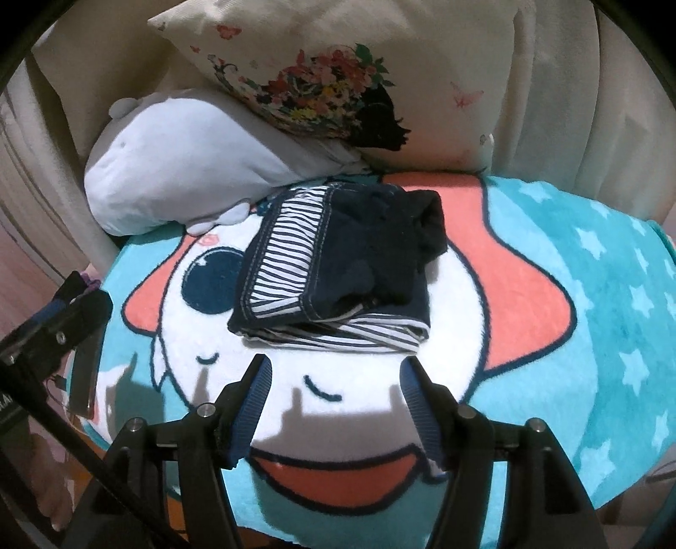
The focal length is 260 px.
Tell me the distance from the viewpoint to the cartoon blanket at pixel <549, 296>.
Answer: 18.6 centimetres
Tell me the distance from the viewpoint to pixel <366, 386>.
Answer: 17.6 centimetres
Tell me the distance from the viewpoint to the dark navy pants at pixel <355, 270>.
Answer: 16.7 centimetres
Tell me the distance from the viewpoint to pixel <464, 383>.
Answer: 16.3 centimetres
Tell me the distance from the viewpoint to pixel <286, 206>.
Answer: 21.6 centimetres
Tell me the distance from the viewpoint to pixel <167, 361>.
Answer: 21.3 centimetres
